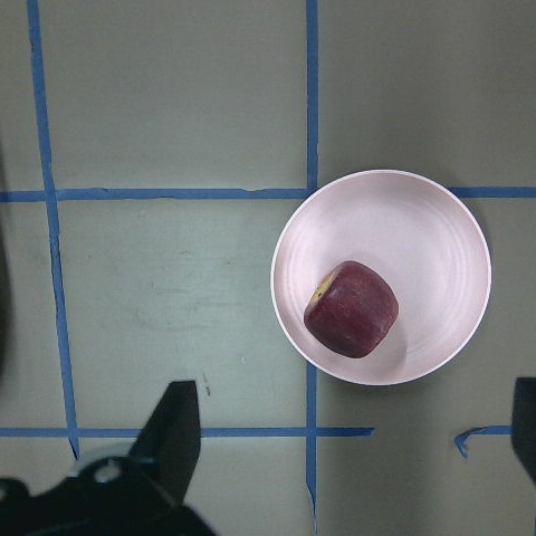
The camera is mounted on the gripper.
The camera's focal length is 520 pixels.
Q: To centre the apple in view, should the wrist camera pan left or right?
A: right
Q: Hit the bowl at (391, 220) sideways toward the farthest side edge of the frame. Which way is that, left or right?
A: left
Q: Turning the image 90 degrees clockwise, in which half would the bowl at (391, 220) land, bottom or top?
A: bottom
